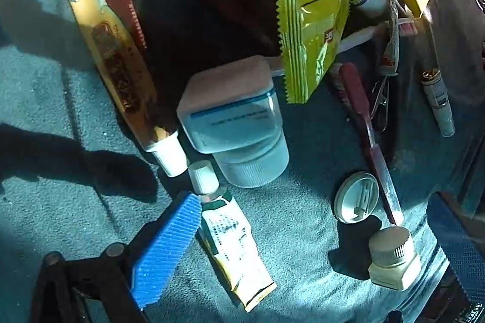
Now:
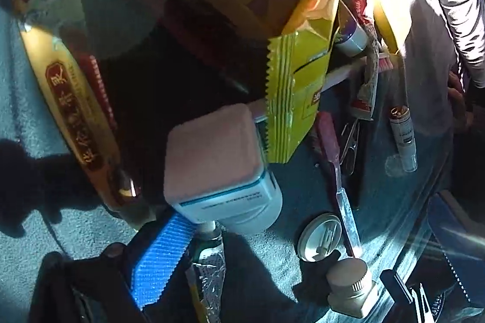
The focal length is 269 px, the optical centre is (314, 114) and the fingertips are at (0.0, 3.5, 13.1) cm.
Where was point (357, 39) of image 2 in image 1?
[376, 0]
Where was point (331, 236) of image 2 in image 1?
[368, 196]
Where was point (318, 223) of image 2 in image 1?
[353, 180]
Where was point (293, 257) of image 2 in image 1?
[330, 217]
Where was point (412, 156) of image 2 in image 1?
[449, 120]
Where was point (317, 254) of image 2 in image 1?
[355, 216]
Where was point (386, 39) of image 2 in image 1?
[409, 4]
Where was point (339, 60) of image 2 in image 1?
[361, 21]
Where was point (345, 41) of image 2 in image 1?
[364, 3]
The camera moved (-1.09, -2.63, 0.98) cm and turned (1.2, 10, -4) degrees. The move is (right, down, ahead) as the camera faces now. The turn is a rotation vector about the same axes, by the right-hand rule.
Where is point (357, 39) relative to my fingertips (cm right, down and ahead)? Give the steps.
Same point in image 1: (376, 0)
Lens distortion: too large to triangulate
Estimated depth ≈ 17.5 cm
Right of the camera ≈ 2.9 cm
Down from the camera ≈ -5.0 cm
Offset = (right, down, depth) - fingertips = (2.9, -5.0, 17.5) - (0.0, 3.5, 13.1) = (2.9, -8.5, 4.4) cm
If I closed now, would that point be between the fingertips? no
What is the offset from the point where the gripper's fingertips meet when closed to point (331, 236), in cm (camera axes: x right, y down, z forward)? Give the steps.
Same point in image 1: (368, 196)
Lens distortion: too large to triangulate
Estimated depth ≈ 19.6 cm
Right of the camera ≈ 1.3 cm
Down from the camera ≈ 9.6 cm
Offset = (right, down, depth) - fingertips = (1.3, 9.6, 19.6) - (0.0, 3.5, 13.1) = (1.3, 6.1, 6.5) cm
If I closed now, would that point be between the fingertips? no
